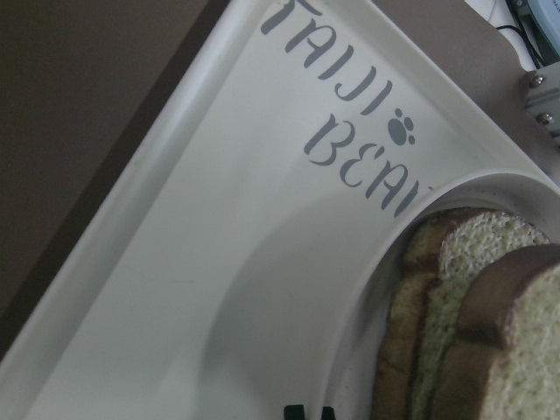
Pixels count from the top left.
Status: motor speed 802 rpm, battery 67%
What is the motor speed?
802 rpm
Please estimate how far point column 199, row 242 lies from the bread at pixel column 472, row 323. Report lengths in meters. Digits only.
0.105
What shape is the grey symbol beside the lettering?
It is shaped like a paw print.
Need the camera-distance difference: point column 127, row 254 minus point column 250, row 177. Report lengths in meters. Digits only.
-0.027
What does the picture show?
A white tray with grey lettering and a paw print holds a round white dish containing slices of bread, with some equipment in the top right corner.
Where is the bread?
The bread is in the white dish on the tray.
